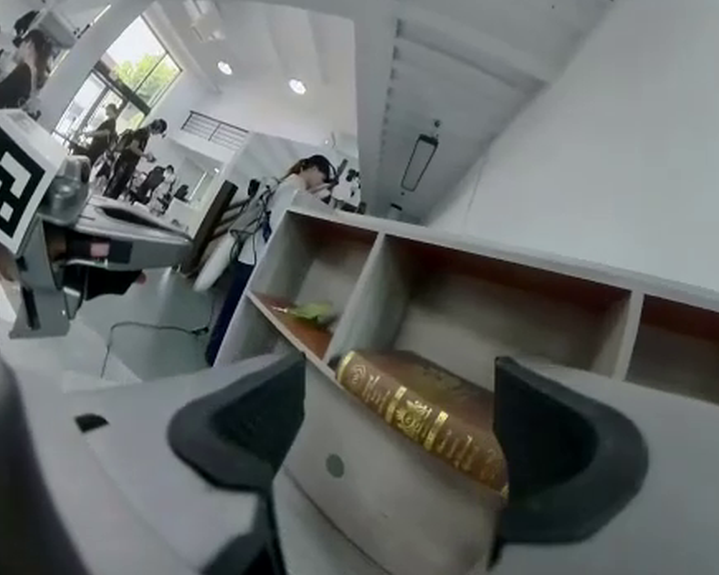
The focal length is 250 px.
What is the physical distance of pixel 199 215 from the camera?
3.040 meters

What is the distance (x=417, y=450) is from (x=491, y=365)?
17.7cm

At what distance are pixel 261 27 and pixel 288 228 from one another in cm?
520.9

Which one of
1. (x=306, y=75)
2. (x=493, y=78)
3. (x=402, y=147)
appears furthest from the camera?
(x=306, y=75)

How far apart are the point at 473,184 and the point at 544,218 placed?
1.455 metres

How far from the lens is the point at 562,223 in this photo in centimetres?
66.3

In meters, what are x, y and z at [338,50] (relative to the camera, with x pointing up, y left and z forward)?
(3.769, 0.489, 2.942)

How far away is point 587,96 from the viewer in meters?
0.582

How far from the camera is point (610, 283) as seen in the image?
0.530 ft

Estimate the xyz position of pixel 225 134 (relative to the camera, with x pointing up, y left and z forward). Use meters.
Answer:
(4.079, 3.917, 5.848)

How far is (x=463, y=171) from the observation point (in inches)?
101.01

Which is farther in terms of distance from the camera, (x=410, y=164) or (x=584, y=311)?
(x=410, y=164)

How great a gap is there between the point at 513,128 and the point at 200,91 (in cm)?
869.3

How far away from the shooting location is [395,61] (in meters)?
1.494

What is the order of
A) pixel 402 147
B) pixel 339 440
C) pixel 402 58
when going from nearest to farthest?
pixel 339 440 → pixel 402 58 → pixel 402 147

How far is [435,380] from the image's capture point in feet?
0.999

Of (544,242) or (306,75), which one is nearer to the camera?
(544,242)

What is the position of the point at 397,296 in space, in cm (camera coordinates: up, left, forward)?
(-1.6, -6.3, 41.3)

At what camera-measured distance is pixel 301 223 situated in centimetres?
58.8

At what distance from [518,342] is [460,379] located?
0.100 m

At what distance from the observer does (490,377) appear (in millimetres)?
330

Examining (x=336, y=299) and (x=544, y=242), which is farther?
(x=544, y=242)

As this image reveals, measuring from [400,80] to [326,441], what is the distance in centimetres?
243.6
